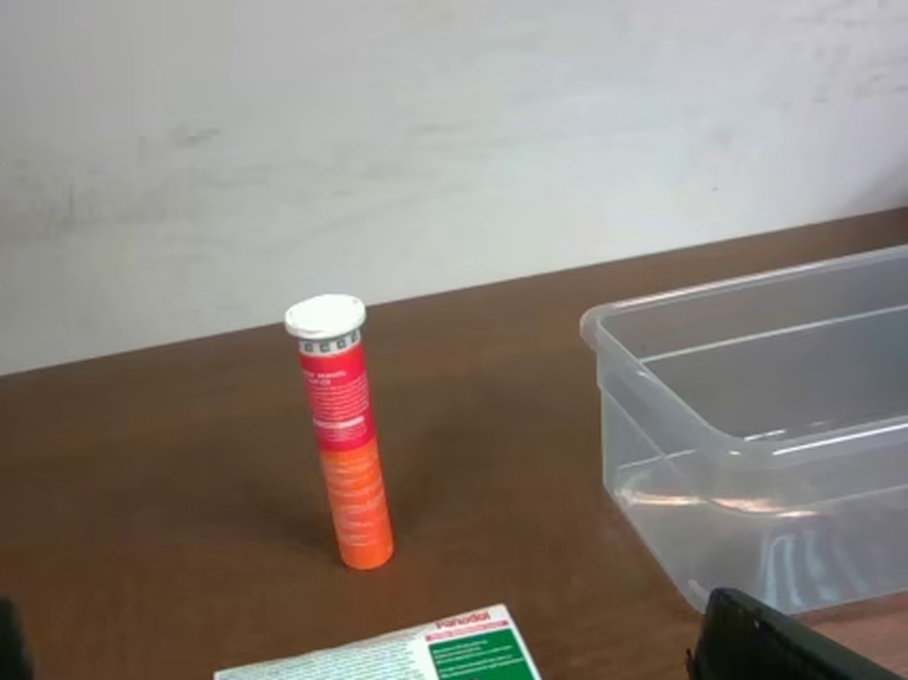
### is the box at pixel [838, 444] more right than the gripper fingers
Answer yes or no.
yes

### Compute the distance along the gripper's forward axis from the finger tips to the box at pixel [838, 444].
12.7 cm

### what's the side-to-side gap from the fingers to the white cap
1.7 cm left

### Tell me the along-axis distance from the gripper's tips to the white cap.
19.7 cm

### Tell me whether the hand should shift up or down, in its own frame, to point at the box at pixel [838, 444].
down

